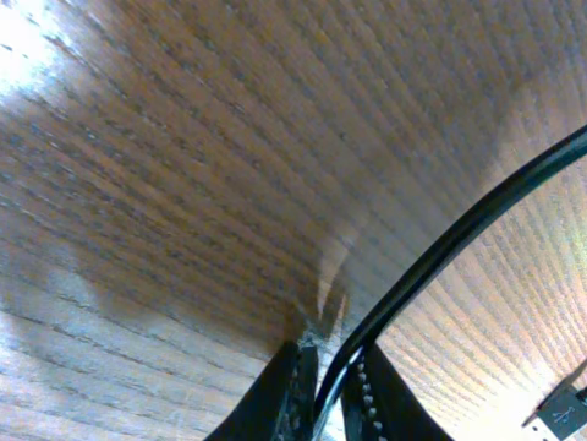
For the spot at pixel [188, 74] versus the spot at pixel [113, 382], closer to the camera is the spot at pixel [188, 74].
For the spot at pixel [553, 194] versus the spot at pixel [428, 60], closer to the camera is the spot at pixel [428, 60].
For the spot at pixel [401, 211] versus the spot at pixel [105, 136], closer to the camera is the spot at pixel [105, 136].
